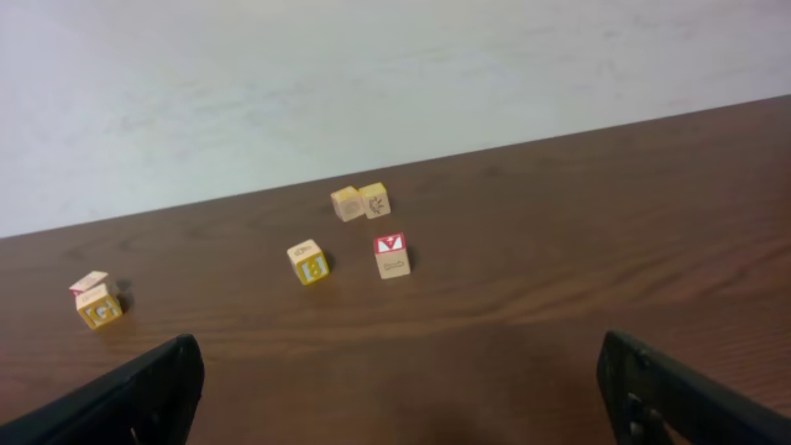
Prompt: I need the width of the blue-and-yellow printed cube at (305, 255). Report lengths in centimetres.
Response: 3.1

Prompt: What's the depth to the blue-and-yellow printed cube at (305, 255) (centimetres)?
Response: 39.5

